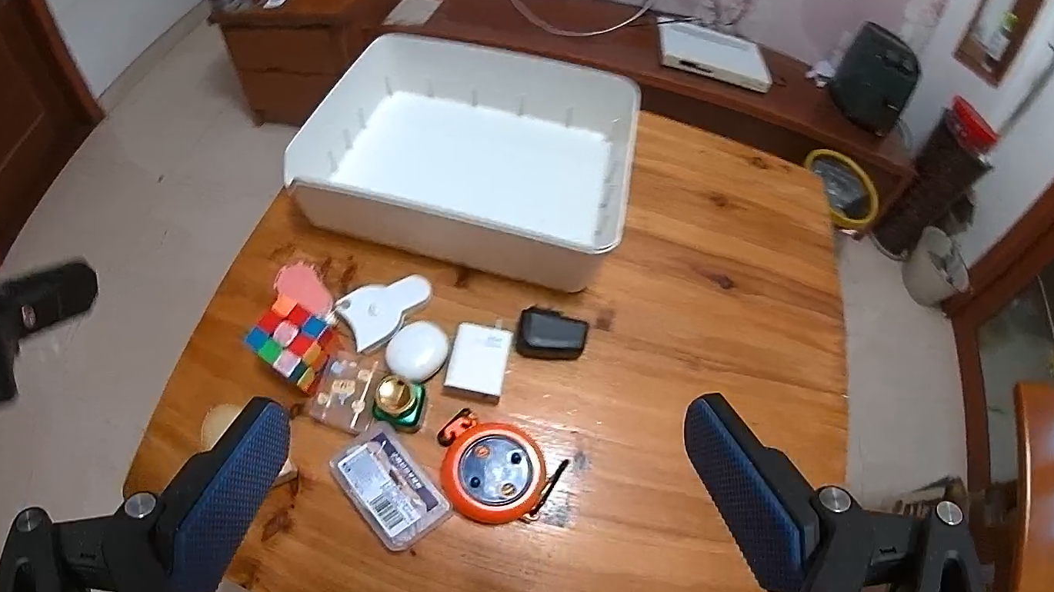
- What's the actual width across the white charger block @ x=479, y=352? Reply in plain English.
- It's about 4 cm across.
- How far from the orange round reel @ x=491, y=477 is the white charger block @ x=479, y=352? Reply in plain English.
- Approximately 10 cm.
- Can you tell me whether the white bin @ x=479, y=158 or the orange round reel is closer to the camera? Reply in plain English.
- That would be the orange round reel.
- What is the distance between the camera and the colour cube? Reply in plain English.
- It's roughly 34 cm from the lens.
- From the camera, how far is the white charger block @ x=479, y=352? Reply in plain English.
- I'd say 37 cm.
